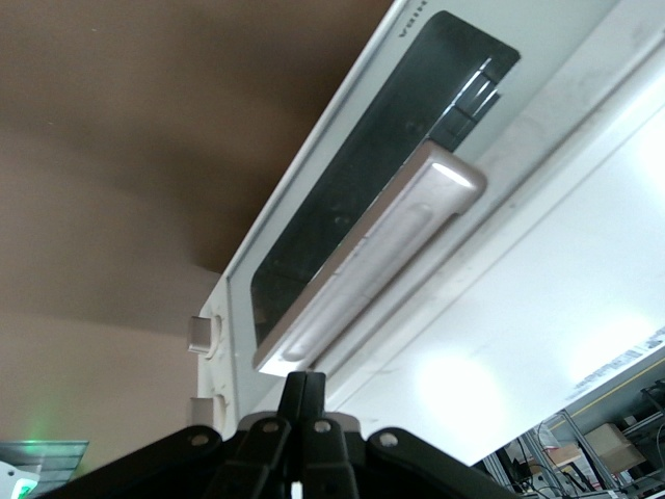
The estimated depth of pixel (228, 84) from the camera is 280 millimeters.
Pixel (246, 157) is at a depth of 321 millimeters.
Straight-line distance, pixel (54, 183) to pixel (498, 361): 324 millimeters.
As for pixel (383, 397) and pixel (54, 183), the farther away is pixel (54, 183).
